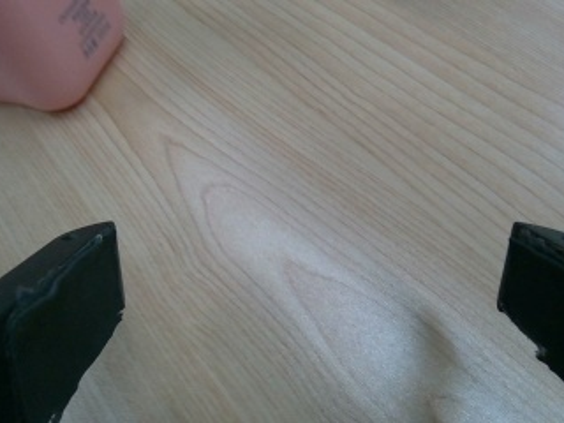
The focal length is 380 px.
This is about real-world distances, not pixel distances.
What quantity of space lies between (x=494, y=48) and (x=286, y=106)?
0.342 ft

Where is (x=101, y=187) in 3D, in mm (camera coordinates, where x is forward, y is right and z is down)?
(145, -69, -9)

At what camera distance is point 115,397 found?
0.110 meters

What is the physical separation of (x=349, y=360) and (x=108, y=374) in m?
0.072

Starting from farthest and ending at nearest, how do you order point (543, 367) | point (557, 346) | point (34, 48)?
point (34, 48) > point (543, 367) > point (557, 346)

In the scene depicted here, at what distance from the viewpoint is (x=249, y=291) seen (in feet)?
0.410

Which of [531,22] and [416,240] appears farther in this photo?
[531,22]

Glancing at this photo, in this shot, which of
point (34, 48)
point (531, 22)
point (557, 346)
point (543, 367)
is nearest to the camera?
point (557, 346)

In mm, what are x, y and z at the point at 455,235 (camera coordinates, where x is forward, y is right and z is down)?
(133, 60, 8)

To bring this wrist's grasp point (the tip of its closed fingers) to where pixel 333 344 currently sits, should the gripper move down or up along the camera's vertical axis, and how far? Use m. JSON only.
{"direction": "down", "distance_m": 0.034}

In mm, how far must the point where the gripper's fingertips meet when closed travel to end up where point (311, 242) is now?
21

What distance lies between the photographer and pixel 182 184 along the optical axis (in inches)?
5.73

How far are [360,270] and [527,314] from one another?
54 mm

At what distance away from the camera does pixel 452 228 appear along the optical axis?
13.5cm

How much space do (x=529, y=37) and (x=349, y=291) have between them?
0.157m

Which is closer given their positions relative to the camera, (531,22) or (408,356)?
(408,356)

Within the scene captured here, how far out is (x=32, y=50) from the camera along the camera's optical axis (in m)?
0.136

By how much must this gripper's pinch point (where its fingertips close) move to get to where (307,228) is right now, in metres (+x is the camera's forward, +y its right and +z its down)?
(0.023, 0.002, -0.001)

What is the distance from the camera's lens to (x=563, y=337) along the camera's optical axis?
0.072 meters

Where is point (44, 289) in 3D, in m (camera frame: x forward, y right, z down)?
(0.061, -0.038, 0.013)

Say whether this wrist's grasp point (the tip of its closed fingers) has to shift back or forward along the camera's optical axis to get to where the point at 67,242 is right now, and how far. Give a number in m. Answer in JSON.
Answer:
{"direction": "back", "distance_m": 0.037}

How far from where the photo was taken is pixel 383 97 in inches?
6.51

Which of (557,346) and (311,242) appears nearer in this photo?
(557,346)

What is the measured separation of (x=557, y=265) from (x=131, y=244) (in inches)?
4.79

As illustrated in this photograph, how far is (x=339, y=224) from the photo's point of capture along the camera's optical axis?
13.6 centimetres

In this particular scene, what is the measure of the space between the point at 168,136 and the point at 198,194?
0.032 m

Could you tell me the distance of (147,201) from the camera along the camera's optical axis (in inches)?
5.59
